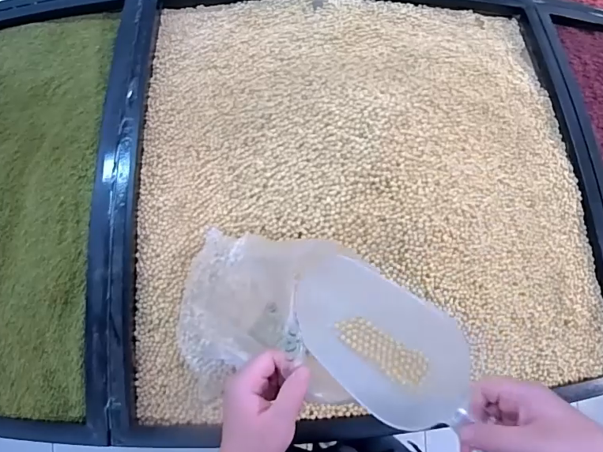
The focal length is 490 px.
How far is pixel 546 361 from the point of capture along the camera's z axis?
64.3 centimetres

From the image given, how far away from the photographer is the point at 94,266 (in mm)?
637

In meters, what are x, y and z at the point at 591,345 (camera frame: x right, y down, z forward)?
(0.459, 0.187, 0.655)

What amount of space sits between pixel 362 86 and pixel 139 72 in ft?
1.199

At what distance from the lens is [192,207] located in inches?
27.98

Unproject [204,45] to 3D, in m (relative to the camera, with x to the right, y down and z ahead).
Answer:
(-0.173, -0.320, 0.809)

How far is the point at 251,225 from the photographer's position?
68.5cm

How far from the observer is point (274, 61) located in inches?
30.72

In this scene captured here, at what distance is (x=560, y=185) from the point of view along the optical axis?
2.448 ft

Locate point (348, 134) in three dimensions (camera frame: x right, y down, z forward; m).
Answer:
(0.065, -0.126, 0.662)

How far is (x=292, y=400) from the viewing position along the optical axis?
42.4 centimetres

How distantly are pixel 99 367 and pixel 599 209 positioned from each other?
0.818m

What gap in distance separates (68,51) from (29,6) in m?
0.159

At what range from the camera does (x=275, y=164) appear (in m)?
0.693

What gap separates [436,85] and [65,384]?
71.9 cm

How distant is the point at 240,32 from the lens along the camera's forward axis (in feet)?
2.676

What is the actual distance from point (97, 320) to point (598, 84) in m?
0.996
